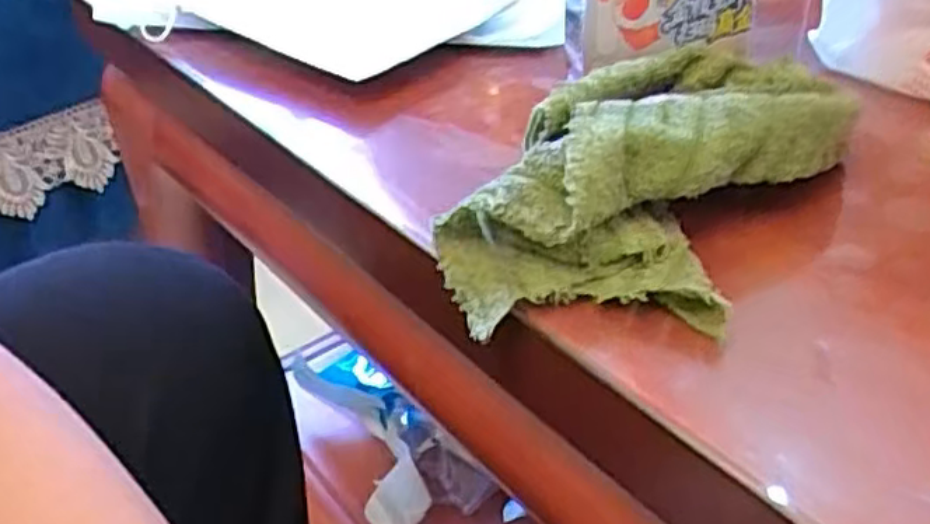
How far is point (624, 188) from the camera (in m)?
0.25
